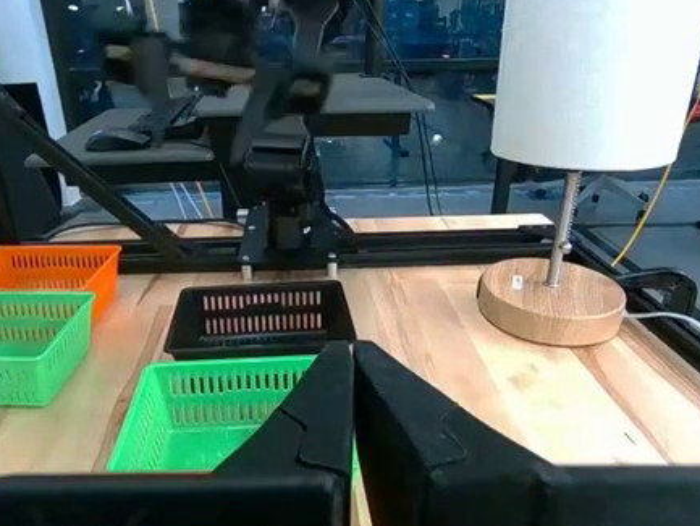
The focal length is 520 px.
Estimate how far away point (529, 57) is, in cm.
43.2
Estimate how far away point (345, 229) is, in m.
0.72
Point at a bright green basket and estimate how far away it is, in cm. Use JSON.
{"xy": [202, 403], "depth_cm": 39.9}
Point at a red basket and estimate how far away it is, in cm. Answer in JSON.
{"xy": [76, 269], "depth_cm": 60.1}
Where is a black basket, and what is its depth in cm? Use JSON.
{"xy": [256, 319], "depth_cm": 51.7}
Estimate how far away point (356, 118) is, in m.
1.02
